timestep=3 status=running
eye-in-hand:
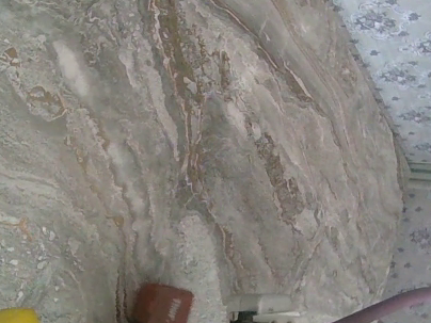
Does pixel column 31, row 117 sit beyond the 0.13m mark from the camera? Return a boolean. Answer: true
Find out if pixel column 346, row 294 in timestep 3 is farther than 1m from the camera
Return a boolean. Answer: false
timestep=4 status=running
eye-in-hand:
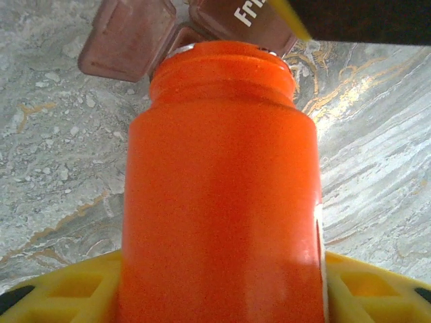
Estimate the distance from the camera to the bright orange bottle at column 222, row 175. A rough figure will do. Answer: 0.06m
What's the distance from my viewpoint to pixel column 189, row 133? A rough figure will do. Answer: 0.06m
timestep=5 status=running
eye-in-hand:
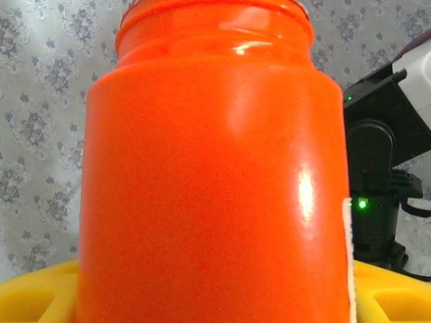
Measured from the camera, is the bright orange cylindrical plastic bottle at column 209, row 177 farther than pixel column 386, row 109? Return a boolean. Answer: false
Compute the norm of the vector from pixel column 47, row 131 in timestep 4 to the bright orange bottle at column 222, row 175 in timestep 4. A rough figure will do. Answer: 0.10m
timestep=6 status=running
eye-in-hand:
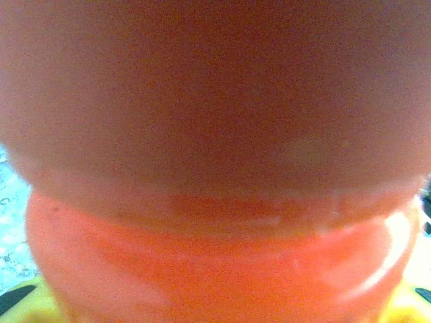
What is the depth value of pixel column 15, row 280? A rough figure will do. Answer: 0.31m
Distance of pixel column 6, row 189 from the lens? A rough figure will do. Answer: 0.40m
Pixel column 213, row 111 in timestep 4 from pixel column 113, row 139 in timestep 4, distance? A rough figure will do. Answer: 0.08m
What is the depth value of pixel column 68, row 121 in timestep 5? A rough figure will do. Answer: 0.54m
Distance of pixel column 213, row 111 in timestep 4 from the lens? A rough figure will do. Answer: 0.06m
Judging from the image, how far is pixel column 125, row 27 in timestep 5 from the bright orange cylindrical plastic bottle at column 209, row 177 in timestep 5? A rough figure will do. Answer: 0.04m
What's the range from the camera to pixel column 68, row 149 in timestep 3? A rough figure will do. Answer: 0.25m
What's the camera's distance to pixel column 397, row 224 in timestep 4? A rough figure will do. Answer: 0.17m
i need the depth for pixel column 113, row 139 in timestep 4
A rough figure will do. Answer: 0.12m
